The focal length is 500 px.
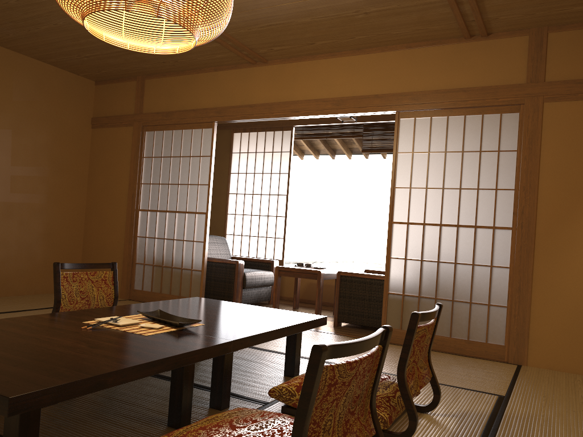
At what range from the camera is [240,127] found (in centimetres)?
701

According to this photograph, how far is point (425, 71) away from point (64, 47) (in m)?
3.42

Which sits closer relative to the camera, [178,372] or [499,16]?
[178,372]

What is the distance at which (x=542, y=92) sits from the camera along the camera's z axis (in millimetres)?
3709

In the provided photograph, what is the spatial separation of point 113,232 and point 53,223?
0.65m

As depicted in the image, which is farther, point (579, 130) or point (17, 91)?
point (17, 91)

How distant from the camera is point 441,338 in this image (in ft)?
13.1

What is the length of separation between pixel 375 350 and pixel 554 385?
219 cm

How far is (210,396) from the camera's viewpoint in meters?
2.34

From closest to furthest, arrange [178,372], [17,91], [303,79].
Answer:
[178,372]
[303,79]
[17,91]

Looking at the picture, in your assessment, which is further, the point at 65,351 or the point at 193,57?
the point at 193,57

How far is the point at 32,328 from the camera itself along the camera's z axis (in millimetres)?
2125

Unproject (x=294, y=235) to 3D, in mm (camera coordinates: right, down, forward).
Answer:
(68, 194, 13451)

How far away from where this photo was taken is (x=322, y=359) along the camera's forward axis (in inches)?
51.2

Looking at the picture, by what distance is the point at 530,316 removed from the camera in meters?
3.69

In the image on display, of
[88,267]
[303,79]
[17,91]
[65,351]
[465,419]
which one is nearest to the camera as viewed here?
[65,351]

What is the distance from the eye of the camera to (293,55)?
15.4 feet

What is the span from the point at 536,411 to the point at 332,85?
308 centimetres

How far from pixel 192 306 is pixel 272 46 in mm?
2574

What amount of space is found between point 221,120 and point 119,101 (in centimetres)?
150

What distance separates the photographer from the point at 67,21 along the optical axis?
4270mm

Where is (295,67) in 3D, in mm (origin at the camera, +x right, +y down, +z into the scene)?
(35, -1505, 4727)

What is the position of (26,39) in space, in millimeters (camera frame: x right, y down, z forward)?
(-2497, -1782, 4756)
